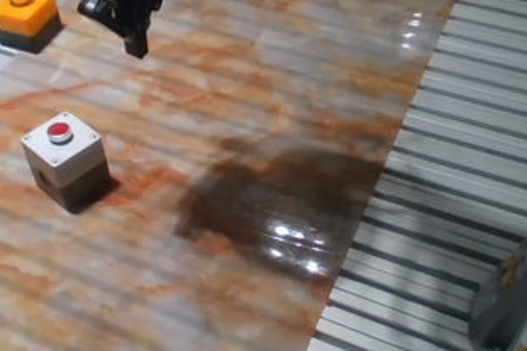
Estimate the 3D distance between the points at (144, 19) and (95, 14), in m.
0.081
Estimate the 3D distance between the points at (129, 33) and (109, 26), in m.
0.044
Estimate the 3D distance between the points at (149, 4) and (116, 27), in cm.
5.4
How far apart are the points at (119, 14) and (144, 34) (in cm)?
3.6
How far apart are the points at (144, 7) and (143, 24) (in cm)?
2.3
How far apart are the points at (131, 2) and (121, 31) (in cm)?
3.1
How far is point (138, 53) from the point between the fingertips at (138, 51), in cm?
1.5
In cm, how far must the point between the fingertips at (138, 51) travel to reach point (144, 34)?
2.6
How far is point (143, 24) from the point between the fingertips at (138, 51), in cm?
3.7
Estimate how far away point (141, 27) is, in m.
0.819
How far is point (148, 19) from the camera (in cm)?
81.2
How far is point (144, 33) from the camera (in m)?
0.821
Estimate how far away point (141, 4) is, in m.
0.797
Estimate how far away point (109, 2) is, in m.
0.788
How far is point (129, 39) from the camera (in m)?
0.810
